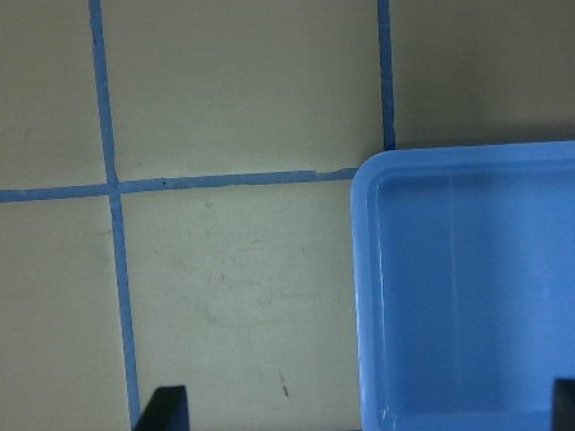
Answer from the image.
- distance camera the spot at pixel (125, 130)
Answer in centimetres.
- about 51.5cm
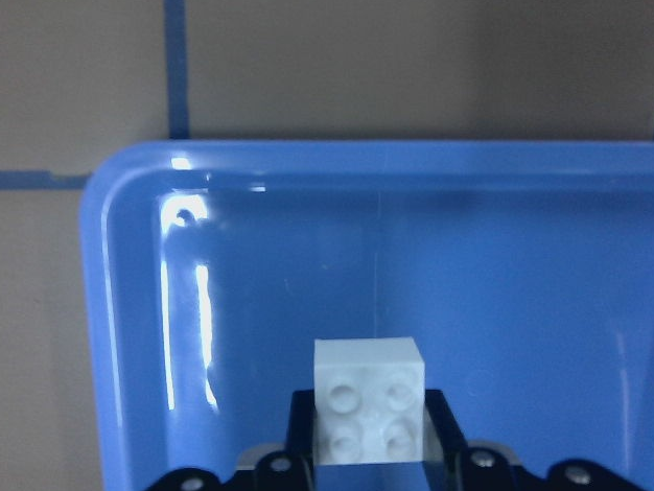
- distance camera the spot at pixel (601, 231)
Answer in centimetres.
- about 25.1cm
